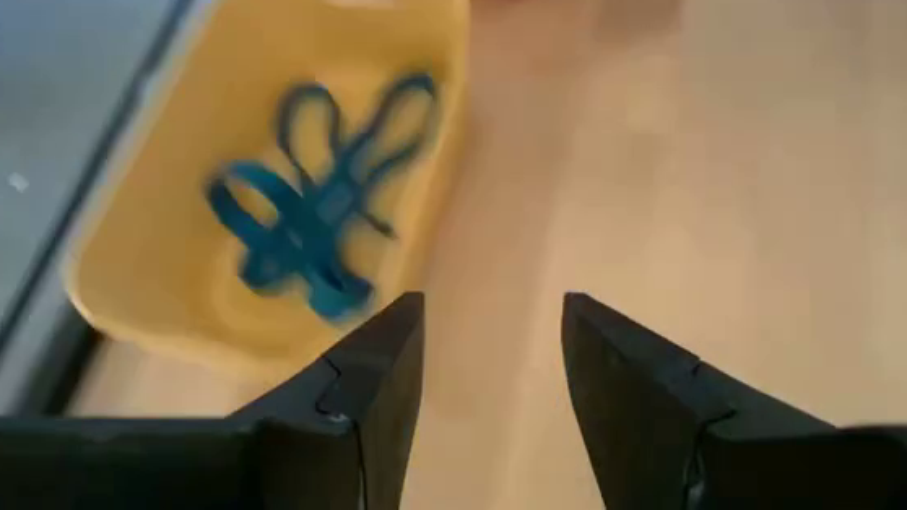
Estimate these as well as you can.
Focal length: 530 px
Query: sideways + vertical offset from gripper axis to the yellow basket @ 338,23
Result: 0.075 meters left; 0.060 meters up
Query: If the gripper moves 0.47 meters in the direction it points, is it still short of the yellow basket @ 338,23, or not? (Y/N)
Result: N
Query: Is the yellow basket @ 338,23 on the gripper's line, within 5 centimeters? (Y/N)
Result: N
